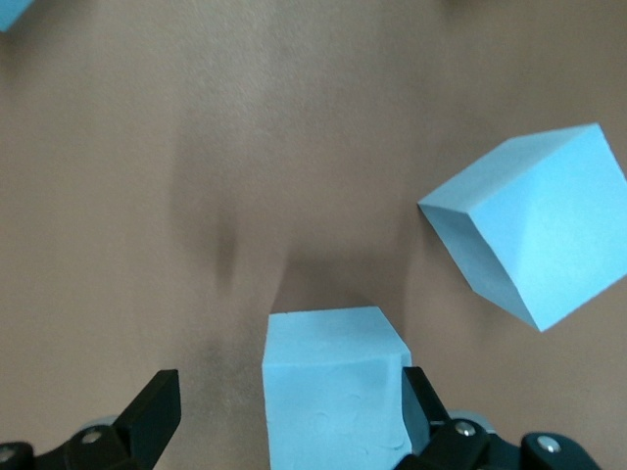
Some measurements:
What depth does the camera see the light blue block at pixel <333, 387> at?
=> roughly 5.8 in
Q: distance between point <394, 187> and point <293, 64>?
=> roughly 3.1 in
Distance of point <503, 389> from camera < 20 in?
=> yes
